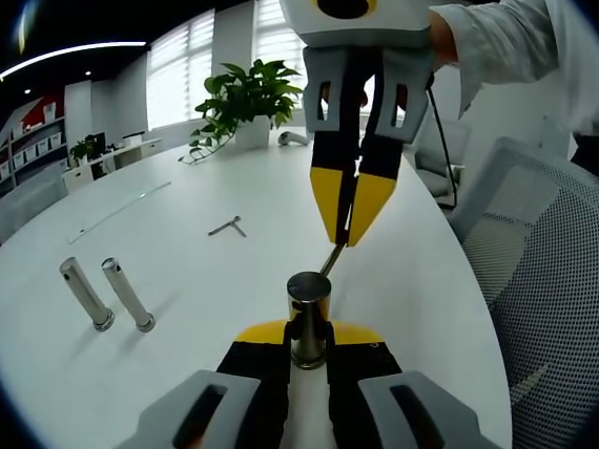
Can you tell how far the spot at pixel (137, 137) is from the camera?
Approximately 2634 mm.

What is the range offset of the spot at pixel (201, 90) behind the spot at pixel (301, 397)?
Approximately 2384 mm.

Which has the larger distance to the camera, the spot at pixel (246, 320) or the spare cotter pin at pixel (233, 221)?
The spare cotter pin at pixel (233, 221).

Say the depth of the spot at pixel (368, 275).
Approximately 188 mm.

Camera-to-spot at pixel (180, 73) range?
Approximately 2446 mm.

how far apart the spot at pixel (368, 275) and the spot at pixel (137, 137)
Approximately 3884 mm.

Camera-to-spot at pixel (297, 277) range?
Approximately 97 mm.

How distant is the spot at pixel (297, 277) from the spot at pixel (301, 397)?
Approximately 74 mm.

